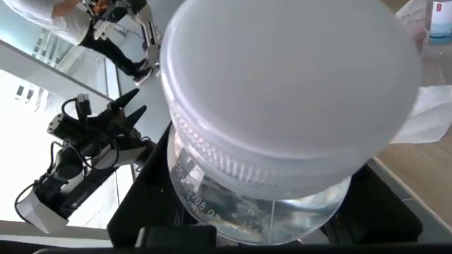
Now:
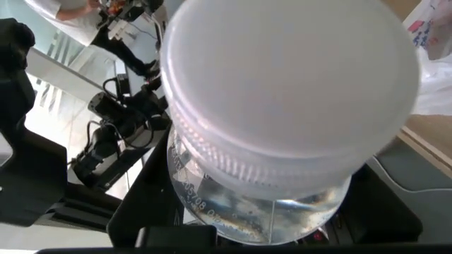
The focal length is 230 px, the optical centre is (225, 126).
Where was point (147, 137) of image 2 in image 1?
[113, 157]
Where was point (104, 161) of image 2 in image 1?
[69, 182]
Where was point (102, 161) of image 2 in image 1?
[67, 182]
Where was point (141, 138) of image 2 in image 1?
[105, 158]
